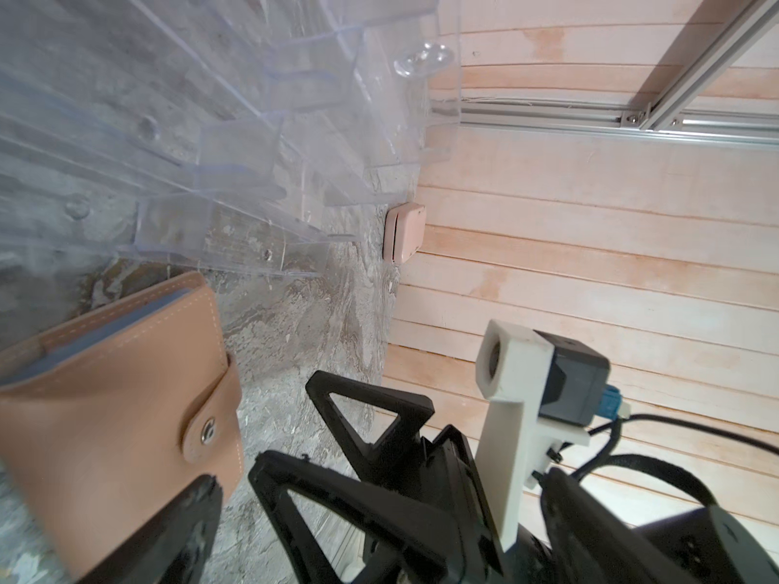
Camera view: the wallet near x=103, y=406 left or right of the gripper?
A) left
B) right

A) left

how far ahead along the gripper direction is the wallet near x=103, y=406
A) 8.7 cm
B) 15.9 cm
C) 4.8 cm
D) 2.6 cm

D) 2.6 cm

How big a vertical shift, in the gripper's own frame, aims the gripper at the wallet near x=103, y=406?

0.3 cm up

